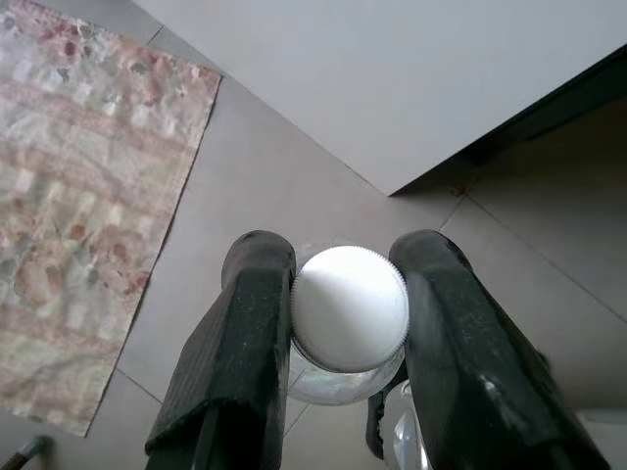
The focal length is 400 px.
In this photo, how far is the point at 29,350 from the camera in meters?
0.641

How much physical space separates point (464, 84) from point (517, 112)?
0.145 feet

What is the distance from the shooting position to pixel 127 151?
26.10 inches

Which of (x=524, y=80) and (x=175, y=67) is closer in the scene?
(x=524, y=80)

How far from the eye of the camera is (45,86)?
2.153 feet

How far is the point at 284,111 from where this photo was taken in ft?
2.138

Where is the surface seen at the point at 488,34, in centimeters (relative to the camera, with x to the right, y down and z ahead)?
(10.9, -12.7, 25.0)

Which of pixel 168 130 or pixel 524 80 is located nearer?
pixel 524 80

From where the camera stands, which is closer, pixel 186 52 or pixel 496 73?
pixel 496 73

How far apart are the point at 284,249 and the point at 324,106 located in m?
0.466

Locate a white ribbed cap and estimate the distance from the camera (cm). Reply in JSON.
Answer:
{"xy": [351, 309], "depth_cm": 8.1}

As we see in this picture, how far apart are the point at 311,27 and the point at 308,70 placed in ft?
0.277

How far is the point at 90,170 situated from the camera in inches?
25.85

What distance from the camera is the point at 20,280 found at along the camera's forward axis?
0.639 m

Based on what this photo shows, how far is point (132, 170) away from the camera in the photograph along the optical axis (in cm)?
66.3

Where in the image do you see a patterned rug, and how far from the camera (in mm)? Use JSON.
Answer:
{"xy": [79, 197], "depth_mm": 653}

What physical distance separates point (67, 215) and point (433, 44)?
0.624 meters

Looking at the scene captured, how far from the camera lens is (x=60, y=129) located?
25.79 inches

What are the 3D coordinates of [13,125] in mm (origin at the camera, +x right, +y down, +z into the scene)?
(-500, -180, 650)
